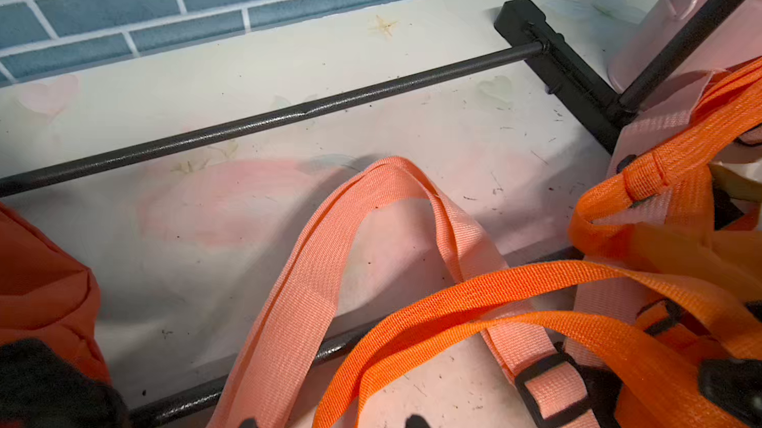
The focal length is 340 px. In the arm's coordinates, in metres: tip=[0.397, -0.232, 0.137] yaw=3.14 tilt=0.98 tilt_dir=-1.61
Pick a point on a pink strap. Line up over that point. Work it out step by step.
Pink strap: at (286, 335)
Where the gripper would land: (322, 426)
Error right in the image ≈ -0.021 m
Error up in the image ≈ 0.041 m
Image right, in the arm's axes = (cos(yaw), sin(yaw)) = (cos(3.14), sin(3.14)) = (-1.000, 0.002)
Image up, in the arm's axes = (-sin(yaw), cos(yaw)) = (-0.002, -1.000)
Move = error right × image right + error up × image up = -0.021 × (-1.000, 0.002) + 0.041 × (-0.002, -1.000) = (0.021, -0.041) m
New position = tip + move = (0.397, -0.232) + (0.021, -0.041) = (0.418, -0.273) m
Distance to move = √(0.021² + (-0.041)²) = 0.046 m
Lined up before moving (within 0.02 m)? 0.046 ≥ 0.02, so no
